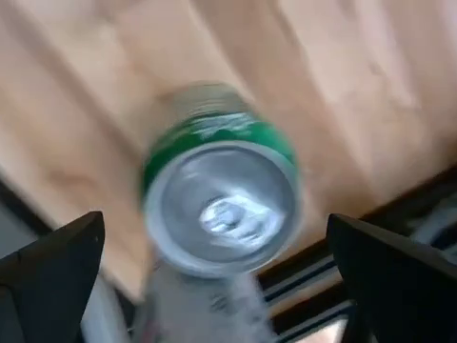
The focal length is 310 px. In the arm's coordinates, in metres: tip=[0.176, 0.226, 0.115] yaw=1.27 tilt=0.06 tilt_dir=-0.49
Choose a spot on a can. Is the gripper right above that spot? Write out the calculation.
Can: at (221, 191)
Where the gripper would land: (224, 223)
Gap right in the picture ≈ -0.002 m
Gap up in the picture ≈ 0.013 m
Picture right, in the arm's axes = (cos(yaw), sin(yaw)) = (cos(1.27), sin(1.27)) = (0.296, 0.955)
Picture up, in the arm's axes = (-sin(yaw), cos(yaw)) = (-0.955, 0.296)
Move = gap right × picture right + gap up × picture up = -0.002 × (0.296, 0.955) + 0.013 × (-0.955, 0.296) = (-0.013, 0.002) m
Goal = tip + move = (0.176, 0.226) + (-0.013, 0.002) = (0.163, 0.228) m
Distance to move = √((-0.013)² + 0.002²) = 0.013 m
Lined up (within 0.02 m)? 0.013 < 0.02, so yes
